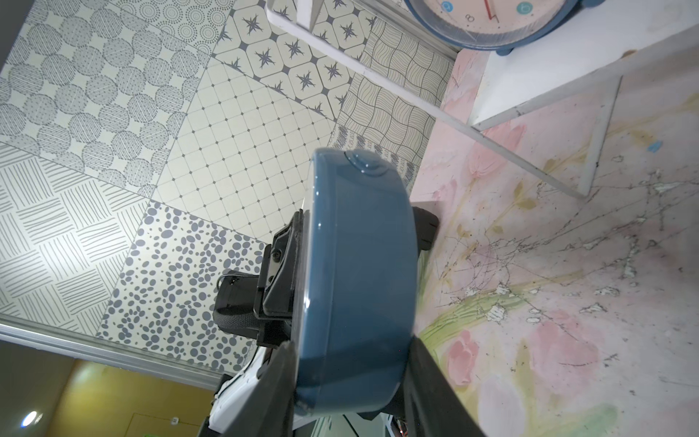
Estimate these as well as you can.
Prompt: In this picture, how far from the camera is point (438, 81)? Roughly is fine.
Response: Around 74 cm

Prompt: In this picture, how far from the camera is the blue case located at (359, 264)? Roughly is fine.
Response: Around 8 cm

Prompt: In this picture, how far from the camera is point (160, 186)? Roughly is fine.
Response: Around 57 cm

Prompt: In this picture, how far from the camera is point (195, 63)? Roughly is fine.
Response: Around 58 cm

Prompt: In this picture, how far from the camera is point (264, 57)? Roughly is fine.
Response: Around 62 cm

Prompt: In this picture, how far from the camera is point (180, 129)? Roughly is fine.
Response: Around 58 cm

